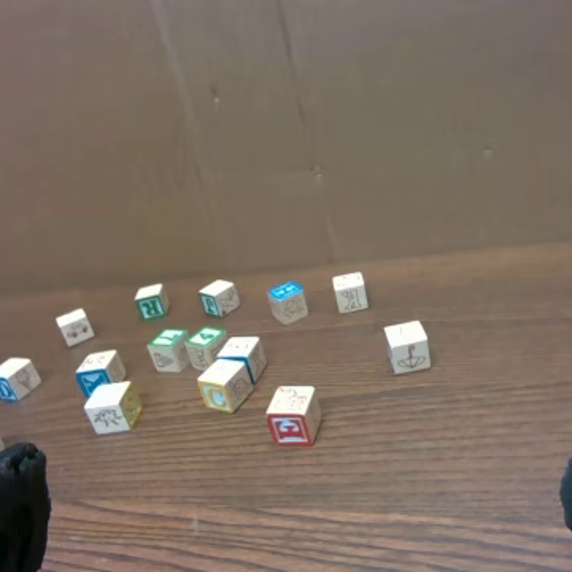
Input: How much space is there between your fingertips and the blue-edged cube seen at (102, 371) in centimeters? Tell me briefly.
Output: Approximately 43.0 centimeters.
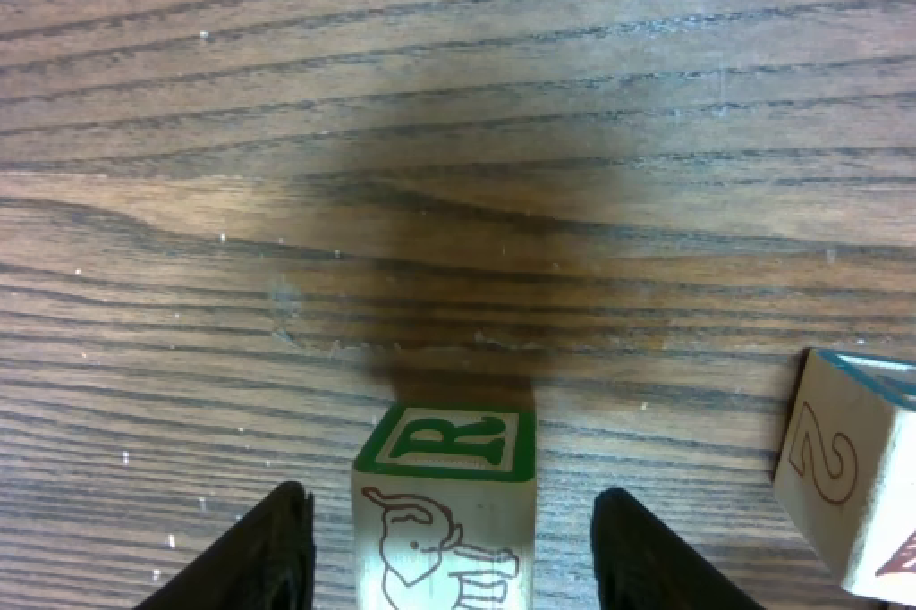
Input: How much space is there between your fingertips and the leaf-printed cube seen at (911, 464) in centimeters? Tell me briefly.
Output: Approximately 6.5 centimeters.
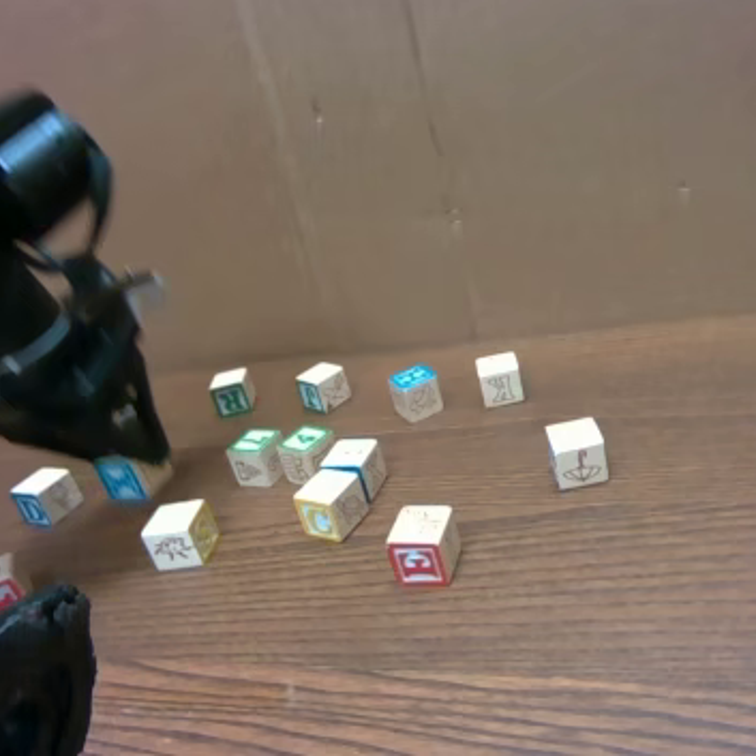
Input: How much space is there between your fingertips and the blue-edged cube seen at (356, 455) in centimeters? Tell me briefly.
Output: Approximately 36.1 centimeters.
